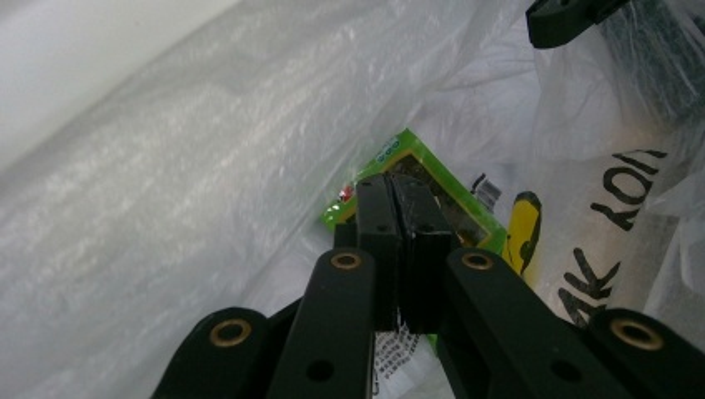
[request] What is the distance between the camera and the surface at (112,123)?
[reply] The surface at (112,123) sits about 9 in away.
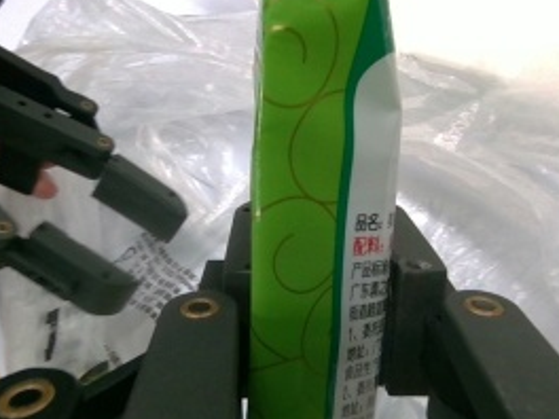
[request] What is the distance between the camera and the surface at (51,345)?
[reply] The surface at (51,345) sits about 8 in away.
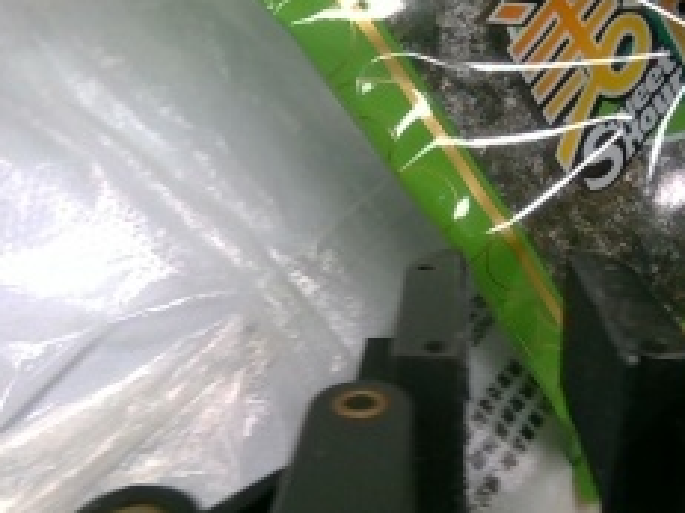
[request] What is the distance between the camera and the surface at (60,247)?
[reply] The surface at (60,247) sits about 4 in away.
